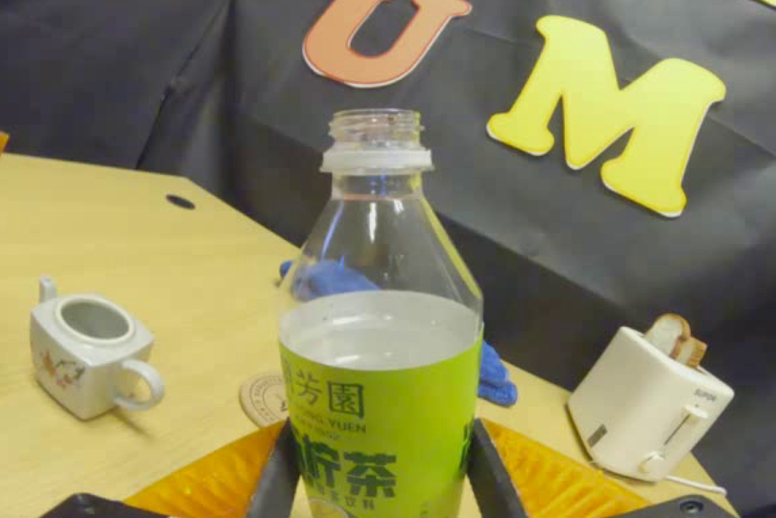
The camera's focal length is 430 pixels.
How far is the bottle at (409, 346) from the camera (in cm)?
11.9
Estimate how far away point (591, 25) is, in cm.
67.2
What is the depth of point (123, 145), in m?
0.990
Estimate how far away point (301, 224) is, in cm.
85.4
